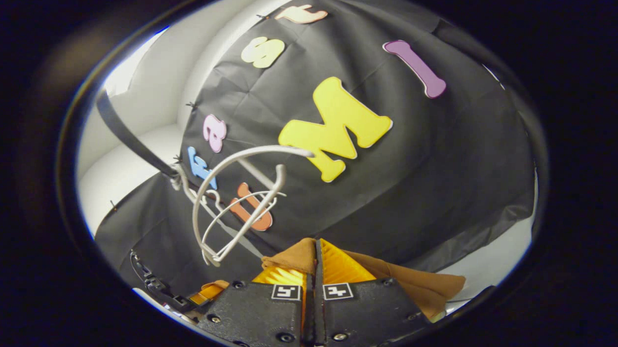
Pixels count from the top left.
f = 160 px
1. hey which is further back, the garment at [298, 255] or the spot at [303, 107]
the spot at [303, 107]
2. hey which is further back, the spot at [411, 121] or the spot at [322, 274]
the spot at [411, 121]
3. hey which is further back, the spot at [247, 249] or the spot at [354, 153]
the spot at [247, 249]
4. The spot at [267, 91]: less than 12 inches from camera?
nope
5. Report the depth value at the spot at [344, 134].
approximately 20.5 inches
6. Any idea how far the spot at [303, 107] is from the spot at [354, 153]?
approximately 10.6 inches
